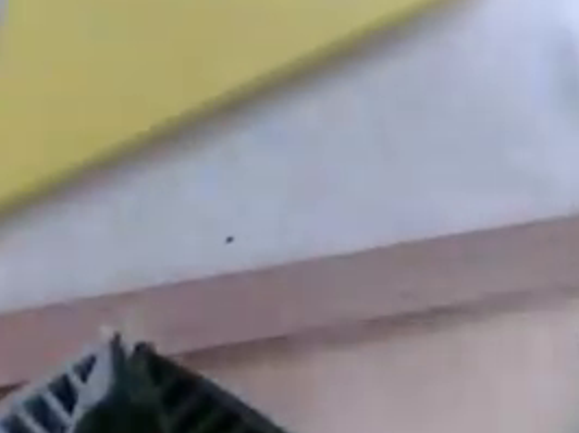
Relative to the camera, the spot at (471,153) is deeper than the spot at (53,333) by 2 centimetres.
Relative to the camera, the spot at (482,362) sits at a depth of 15 centimetres.
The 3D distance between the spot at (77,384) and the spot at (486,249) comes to 7 centimetres.
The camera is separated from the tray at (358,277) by 14 centimetres.
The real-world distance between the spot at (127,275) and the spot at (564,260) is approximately 6 centimetres.
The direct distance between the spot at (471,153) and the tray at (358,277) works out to 3 centimetres.
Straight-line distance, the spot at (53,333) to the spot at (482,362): 6 centimetres.
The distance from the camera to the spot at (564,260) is 15 centimetres.
